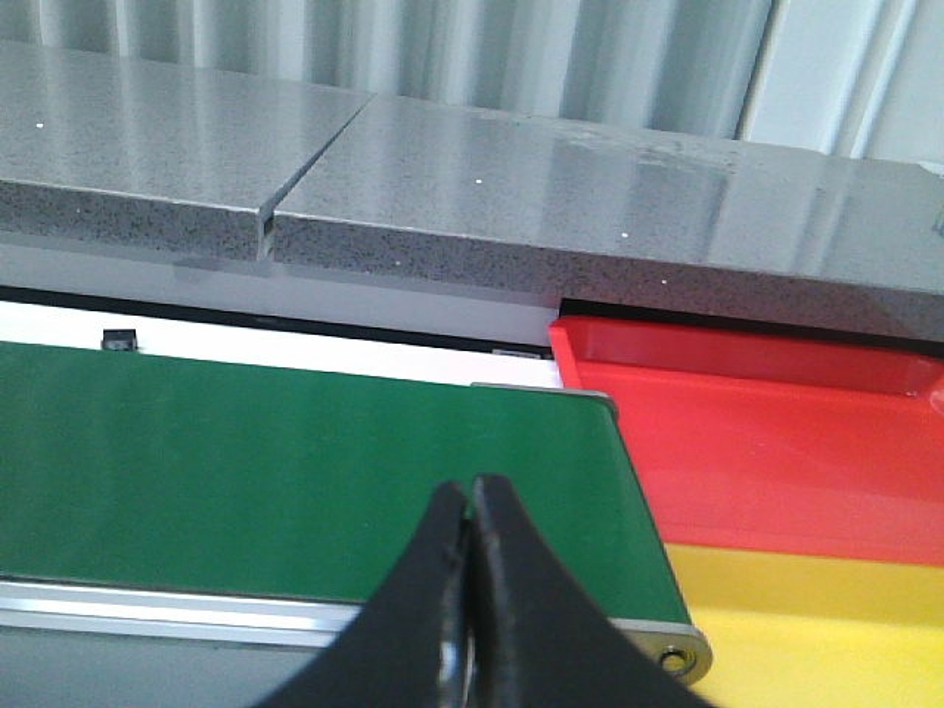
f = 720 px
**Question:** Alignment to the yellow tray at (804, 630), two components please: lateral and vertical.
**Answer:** 0.154 m to the right, 0.179 m down.

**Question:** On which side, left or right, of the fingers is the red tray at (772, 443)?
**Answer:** Right.

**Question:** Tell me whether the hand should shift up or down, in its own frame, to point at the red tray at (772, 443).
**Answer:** Down.

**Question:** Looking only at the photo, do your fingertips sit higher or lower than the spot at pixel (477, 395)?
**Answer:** Lower.

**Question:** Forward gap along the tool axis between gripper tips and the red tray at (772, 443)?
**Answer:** 0.342 m.

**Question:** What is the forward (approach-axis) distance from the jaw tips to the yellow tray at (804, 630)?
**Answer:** 0.177 m.

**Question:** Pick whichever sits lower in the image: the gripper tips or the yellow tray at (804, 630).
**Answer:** The yellow tray at (804, 630).

